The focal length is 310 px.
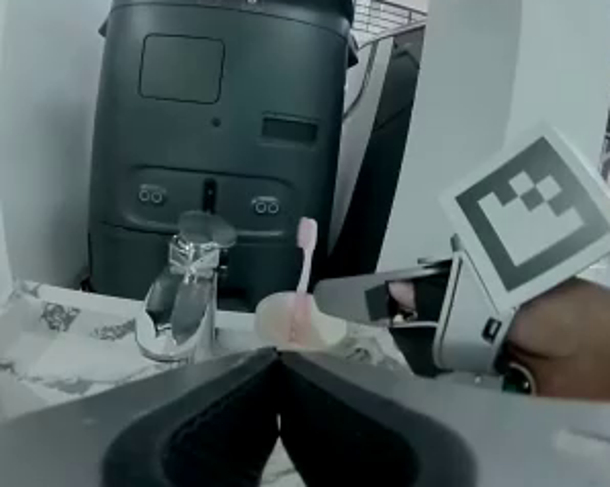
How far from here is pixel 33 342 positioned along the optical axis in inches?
10.17

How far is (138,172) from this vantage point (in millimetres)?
540

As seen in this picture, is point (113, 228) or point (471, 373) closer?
point (471, 373)

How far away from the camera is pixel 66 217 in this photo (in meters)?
0.669

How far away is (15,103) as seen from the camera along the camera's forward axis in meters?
0.405

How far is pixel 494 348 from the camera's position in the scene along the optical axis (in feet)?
0.428

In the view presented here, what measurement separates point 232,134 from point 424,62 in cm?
38.0

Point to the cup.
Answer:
(299, 326)

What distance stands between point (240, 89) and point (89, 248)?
51.1 cm

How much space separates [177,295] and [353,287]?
0.381ft

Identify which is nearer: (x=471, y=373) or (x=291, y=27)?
(x=471, y=373)

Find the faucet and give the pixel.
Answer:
[183, 293]

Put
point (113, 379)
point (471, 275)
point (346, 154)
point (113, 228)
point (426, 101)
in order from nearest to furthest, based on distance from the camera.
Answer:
point (471, 275), point (113, 379), point (426, 101), point (113, 228), point (346, 154)

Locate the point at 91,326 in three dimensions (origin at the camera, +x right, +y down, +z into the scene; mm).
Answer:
(-228, 97, 289)

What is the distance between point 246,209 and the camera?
0.615m

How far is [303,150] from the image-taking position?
1.991ft

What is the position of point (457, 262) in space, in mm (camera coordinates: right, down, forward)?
(72, 10, 142)

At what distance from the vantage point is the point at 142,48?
17.91 inches

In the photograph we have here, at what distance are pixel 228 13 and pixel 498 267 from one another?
23.22 inches
